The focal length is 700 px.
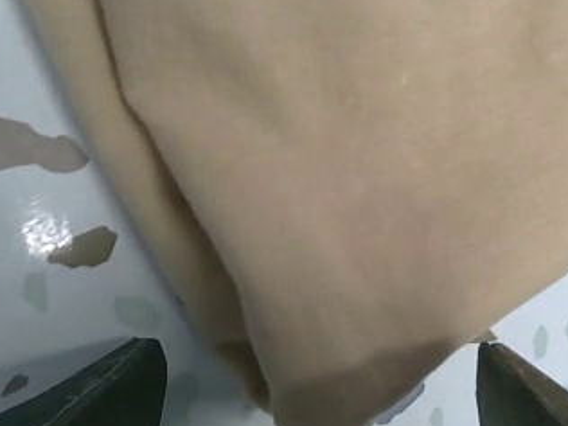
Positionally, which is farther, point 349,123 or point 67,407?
point 349,123

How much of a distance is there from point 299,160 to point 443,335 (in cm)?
5.1

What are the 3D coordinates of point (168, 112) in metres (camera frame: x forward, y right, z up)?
(0.131, -0.021, 0.018)

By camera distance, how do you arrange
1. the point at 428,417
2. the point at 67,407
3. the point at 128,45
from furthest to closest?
the point at 428,417 → the point at 128,45 → the point at 67,407

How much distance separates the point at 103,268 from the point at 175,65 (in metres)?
0.045

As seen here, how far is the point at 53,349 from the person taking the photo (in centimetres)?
14.4

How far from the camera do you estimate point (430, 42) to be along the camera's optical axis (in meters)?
0.152

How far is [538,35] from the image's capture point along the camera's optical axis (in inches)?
6.63

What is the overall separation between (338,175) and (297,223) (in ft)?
0.044

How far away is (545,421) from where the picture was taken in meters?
0.094

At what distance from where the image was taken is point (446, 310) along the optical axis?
0.504 ft

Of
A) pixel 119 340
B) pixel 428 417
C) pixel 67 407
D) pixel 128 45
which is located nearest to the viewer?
pixel 67 407

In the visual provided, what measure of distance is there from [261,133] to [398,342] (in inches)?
2.08

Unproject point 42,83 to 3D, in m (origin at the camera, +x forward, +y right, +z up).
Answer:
(0.134, -0.044, 0.024)

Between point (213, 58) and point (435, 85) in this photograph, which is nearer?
point (213, 58)

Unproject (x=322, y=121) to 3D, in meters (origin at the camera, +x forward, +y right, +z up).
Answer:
(0.140, 0.008, 0.018)

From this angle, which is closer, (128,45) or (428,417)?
(128,45)

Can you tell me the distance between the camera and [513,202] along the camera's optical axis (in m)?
0.165

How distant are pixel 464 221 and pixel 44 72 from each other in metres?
0.092

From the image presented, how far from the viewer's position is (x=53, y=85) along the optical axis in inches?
5.30

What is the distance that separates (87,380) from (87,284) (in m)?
0.030

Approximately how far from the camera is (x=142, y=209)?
0.139m

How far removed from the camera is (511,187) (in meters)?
0.164
